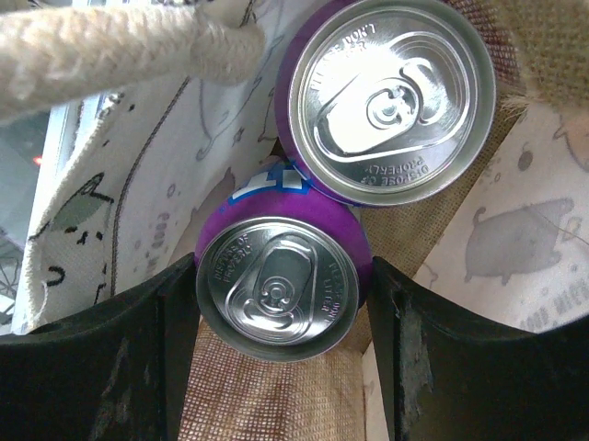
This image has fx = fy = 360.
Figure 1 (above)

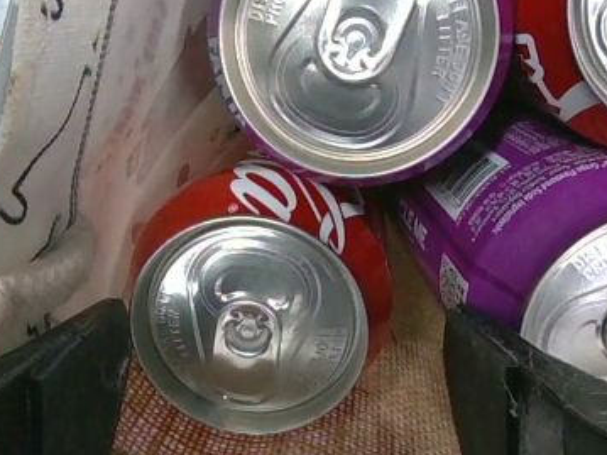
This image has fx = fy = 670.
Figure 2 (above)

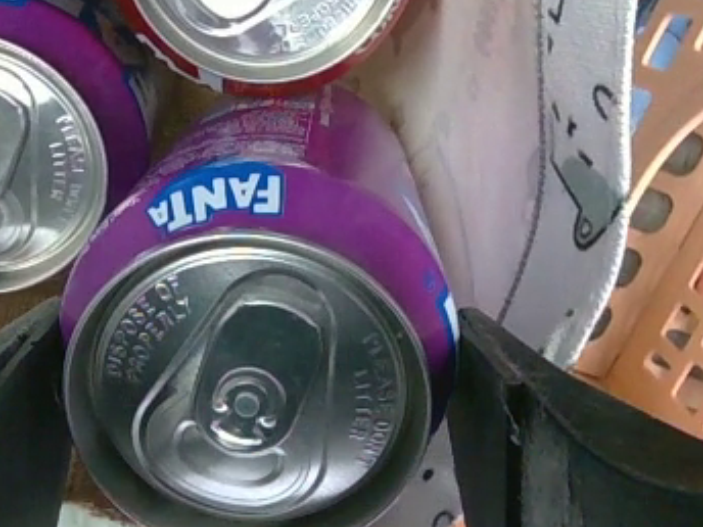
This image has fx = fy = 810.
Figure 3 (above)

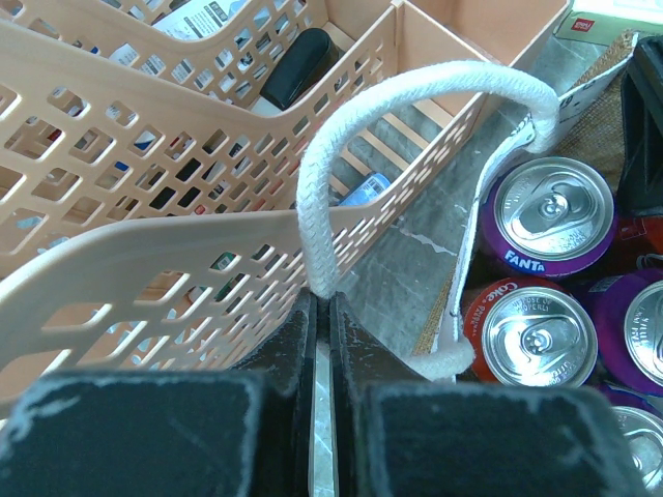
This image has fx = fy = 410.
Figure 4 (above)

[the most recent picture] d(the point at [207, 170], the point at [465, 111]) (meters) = 0.156
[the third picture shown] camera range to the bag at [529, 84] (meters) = 0.157
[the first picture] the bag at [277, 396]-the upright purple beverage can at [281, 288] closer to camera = upright purple beverage can
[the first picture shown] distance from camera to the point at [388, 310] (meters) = 0.111
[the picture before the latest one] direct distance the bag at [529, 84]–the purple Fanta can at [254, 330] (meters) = 0.079
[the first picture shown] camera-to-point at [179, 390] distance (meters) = 0.104
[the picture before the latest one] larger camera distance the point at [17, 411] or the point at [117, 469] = point at [117, 469]
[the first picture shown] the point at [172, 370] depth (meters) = 0.097
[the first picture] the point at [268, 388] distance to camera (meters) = 0.184
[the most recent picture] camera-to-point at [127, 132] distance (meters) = 0.164
